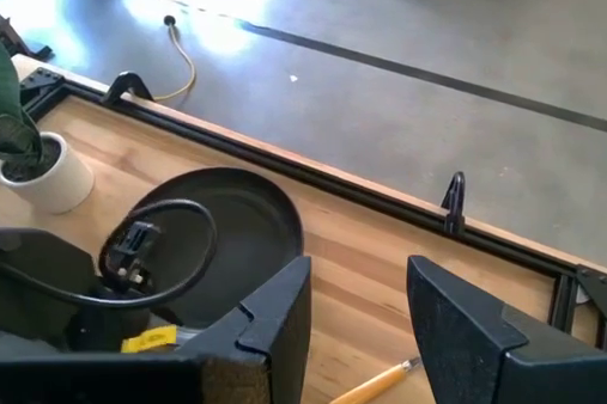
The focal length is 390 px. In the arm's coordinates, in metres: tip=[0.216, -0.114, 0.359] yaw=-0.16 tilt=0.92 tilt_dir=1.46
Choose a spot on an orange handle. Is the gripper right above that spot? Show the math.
Orange handle: pixel (374, 387)
Spot straight below the gripper: (362, 403)
Gap right in the picture ~ 0.015 m
Gap up in the picture ~ 0.016 m
Picture right, in the arm's axes = (cos(yaw), sin(yaw)) = (cos(-0.16), sin(-0.16)) = (0.987, -0.159)
Picture up, in the arm's axes = (-sin(yaw), cos(yaw)) = (0.159, 0.987)
Move = gap right * picture right + gap up * picture up = 0.015 * (0.987, -0.159) + 0.016 * (0.159, 0.987) = (0.017, 0.013) m
Target = tip + move = (0.216, -0.114) + (0.017, 0.013) = (0.233, -0.101) m
Distance to move = sqrt(0.017**2 + 0.013**2) = 0.021 m
Lined up (within 0.02 m)? 0.021 >= 0.02, so no
